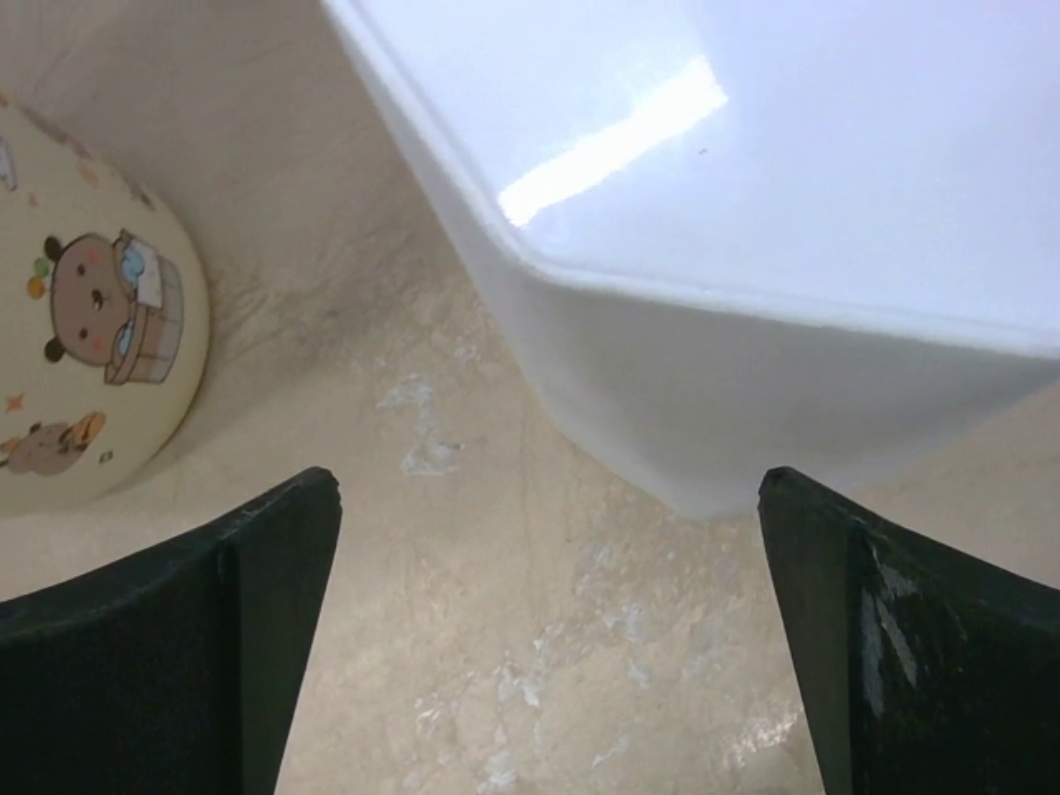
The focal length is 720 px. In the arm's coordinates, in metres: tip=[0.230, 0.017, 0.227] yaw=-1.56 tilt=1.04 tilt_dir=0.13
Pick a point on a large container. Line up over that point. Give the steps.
Large container: at (24, 290)
Where the gripper would land: (639, 497)
Error right in the image ≈ -0.225 m
Error up in the image ≈ 0.078 m
Image right, in the arm's axes = (cos(yaw), sin(yaw)) = (cos(-1.56), sin(-1.56)) = (0.011, -1.000)
Image up, in the arm's axes = (-sin(yaw), cos(yaw)) = (1.000, 0.011)
Move = error right * image right + error up * image up = -0.225 * (0.011, -1.000) + 0.078 * (1.000, 0.011) = (0.076, 0.226) m
Goal = tip + move = (0.230, 0.017) + (0.076, 0.226) = (0.306, 0.243) m
Length of the move = sqrt(0.076^2 + 0.226^2) = 0.238 m
Lined up already (within 0.02 m)? 0.238 >= 0.02, so no
